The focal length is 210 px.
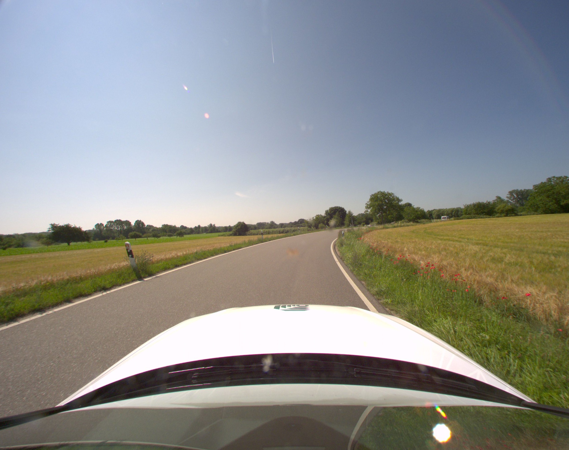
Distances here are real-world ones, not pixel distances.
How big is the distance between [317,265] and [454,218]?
8846 centimetres

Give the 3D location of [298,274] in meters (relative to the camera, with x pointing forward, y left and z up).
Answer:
(6.55, -0.32, -1.54)

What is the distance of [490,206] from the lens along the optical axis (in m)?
79.2

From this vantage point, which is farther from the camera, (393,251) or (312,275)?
(393,251)

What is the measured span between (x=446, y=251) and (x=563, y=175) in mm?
108624

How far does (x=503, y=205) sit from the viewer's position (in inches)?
3015

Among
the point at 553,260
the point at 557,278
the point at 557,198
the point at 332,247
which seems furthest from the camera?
the point at 557,198

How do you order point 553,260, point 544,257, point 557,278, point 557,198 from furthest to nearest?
point 557,198 > point 544,257 > point 553,260 > point 557,278

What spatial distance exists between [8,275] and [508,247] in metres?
25.3

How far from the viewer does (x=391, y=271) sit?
6.18 m

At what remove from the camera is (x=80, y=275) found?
29.9ft

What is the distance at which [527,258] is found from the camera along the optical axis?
724 centimetres

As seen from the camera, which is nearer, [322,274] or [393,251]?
[322,274]

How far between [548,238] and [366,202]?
65057 mm

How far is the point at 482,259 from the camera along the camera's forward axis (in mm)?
7544

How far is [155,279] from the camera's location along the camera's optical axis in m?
6.10

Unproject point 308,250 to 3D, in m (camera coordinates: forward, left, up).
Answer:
(12.35, -1.16, -1.55)

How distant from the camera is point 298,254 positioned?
10.7 m

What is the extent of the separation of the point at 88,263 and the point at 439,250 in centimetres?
2147

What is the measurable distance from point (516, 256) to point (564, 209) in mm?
109720

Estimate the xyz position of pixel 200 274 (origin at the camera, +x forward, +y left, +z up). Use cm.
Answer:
(664, 275, -157)

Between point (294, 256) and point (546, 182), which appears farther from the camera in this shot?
point (546, 182)

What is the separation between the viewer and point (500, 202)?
7943cm
